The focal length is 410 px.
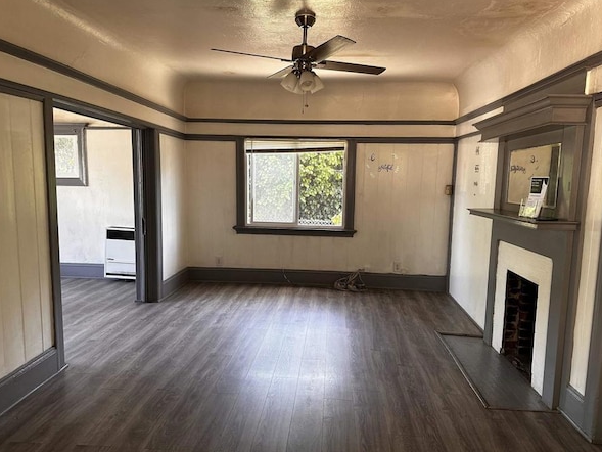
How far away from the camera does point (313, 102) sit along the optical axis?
17.8 ft

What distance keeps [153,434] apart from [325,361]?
142 cm

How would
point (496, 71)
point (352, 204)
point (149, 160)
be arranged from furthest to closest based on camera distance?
1. point (352, 204)
2. point (149, 160)
3. point (496, 71)

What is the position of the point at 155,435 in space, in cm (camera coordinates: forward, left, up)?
(234, 83, -120)

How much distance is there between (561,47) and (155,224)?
4.12 meters

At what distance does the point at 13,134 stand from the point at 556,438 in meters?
3.72

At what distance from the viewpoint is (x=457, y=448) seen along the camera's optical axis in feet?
7.38

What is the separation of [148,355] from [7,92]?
2.13m

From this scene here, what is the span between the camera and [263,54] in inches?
160

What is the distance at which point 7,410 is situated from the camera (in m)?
2.54

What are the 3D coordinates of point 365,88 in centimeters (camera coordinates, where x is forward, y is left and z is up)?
(534, -83, 178)

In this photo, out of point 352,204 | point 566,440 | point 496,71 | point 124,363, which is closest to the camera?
point 566,440

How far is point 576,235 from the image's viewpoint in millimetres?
2456

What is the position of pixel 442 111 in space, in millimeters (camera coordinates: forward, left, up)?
(5284, -1811, 1462)

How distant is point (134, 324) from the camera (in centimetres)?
410

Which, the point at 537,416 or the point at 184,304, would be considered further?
the point at 184,304

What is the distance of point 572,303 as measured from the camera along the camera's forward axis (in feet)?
8.14

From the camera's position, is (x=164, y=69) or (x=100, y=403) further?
(x=164, y=69)

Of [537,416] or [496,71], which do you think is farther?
[496,71]

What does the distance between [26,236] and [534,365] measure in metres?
3.59

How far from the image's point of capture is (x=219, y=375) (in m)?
3.05

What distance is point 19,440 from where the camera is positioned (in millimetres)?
2278

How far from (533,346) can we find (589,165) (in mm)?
1452
